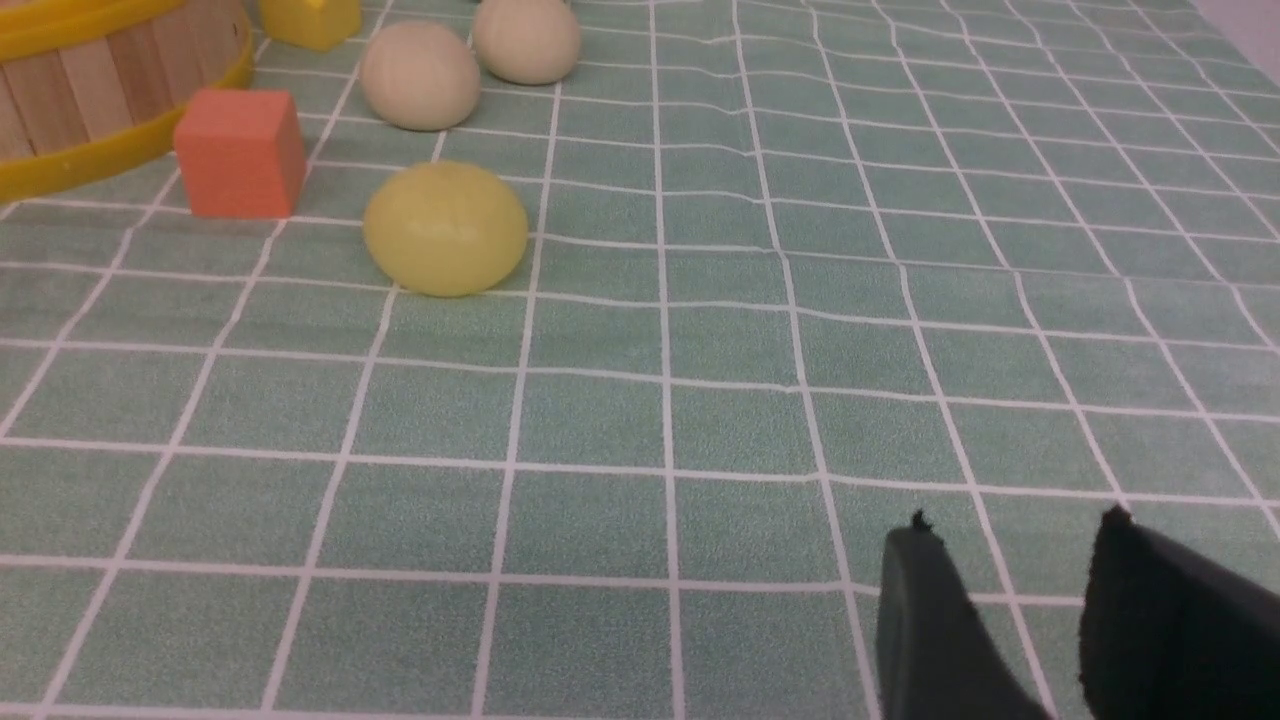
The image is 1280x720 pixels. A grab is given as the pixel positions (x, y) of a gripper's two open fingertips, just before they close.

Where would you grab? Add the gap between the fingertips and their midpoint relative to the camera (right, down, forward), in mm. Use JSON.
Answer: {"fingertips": [[343, 260], [551, 248]], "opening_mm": 73, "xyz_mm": [-75, -44, 327]}

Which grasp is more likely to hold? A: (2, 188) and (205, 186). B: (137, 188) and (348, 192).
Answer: B

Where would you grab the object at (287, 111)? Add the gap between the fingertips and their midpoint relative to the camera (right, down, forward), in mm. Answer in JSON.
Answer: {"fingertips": [[174, 174], [328, 177]], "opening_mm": 57, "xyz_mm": [-157, -78, 353]}

